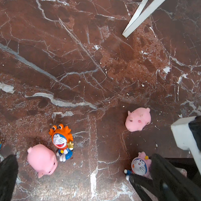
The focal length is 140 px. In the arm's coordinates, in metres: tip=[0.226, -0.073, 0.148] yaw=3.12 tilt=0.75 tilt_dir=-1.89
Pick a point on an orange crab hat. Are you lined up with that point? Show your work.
Orange crab hat: pixel (61, 142)
Where the gripper would land if lowered straight down: (62, 141)
Error right in the image ≈ -0.001 m
Error up in the image ≈ -0.002 m
Image right, in the arm's axes = (cos(yaw), sin(yaw)) = (cos(3.12), sin(3.12)) = (-1.000, 0.022)
Image up, in the arm's axes = (-sin(yaw), cos(yaw)) = (-0.022, -1.000)
Move = error right * image right + error up * image up = -0.001 * (-1.000, 0.022) + (-0.002) * (-0.022, -1.000) = (0.001, 0.002) m
Target = tip + move = (0.226, -0.073) + (0.001, 0.002) = (0.227, -0.071) m
Distance to move = sqrt(0.001^2 + 0.002^2) = 0.002 m
Lined up (within 0.02 m)? 0.002 < 0.02, so yes
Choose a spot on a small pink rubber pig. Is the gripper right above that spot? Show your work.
Small pink rubber pig: pixel (42, 160)
Where the gripper would land if lowered straight down: (62, 141)
Error right in the image ≈ -0.027 m
Error up in the image ≈ -0.023 m
Image right, in the arm's axes = (cos(yaw), sin(yaw)) = (cos(3.12), sin(3.12)) = (-1.000, 0.022)
Image up, in the arm's axes = (-sin(yaw), cos(yaw)) = (-0.022, -1.000)
Move = error right * image right + error up * image up = -0.027 * (-1.000, 0.022) + (-0.023) * (-0.022, -1.000) = (0.028, 0.022) m
Target = tip + move = (0.226, -0.073) + (0.028, 0.022) = (0.254, -0.051) m
Distance to move = sqrt(0.028^2 + 0.022^2) = 0.036 m
Lined up (within 0.02 m)? 0.036 >= 0.02, so no
